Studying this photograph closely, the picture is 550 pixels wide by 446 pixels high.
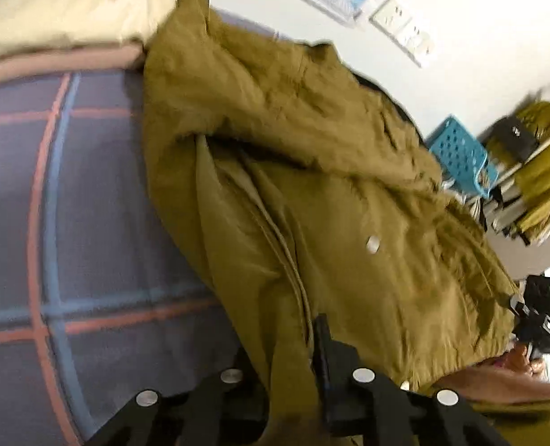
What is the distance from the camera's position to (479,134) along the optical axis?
99.9cm

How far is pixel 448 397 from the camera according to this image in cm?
5.5

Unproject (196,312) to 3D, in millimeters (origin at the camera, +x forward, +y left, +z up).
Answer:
(121, 38, -42)

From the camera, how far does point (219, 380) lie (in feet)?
0.245

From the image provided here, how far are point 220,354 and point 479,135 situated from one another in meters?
1.435

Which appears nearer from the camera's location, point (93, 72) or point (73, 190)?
point (73, 190)

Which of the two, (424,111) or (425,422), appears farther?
(424,111)

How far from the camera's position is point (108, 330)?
95 mm

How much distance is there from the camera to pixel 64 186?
0.117 meters

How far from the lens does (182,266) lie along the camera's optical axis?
0.430 ft

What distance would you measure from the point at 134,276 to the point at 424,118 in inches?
39.54

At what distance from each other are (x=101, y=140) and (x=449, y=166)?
1.055 m

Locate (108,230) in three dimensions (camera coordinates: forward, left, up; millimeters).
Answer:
(120, 84, -2)

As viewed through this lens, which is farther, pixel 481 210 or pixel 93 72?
pixel 481 210

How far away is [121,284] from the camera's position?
0.110m

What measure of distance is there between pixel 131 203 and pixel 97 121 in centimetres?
7.7

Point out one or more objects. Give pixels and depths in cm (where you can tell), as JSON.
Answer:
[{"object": "bedspread", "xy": [26, 216]}, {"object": "cream pillow", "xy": [70, 6]}, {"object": "clothes rack", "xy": [549, 171]}, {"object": "blue perforated chair", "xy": [462, 157], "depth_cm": 80.7}, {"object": "coat", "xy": [317, 198]}]

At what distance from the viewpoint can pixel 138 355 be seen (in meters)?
0.097
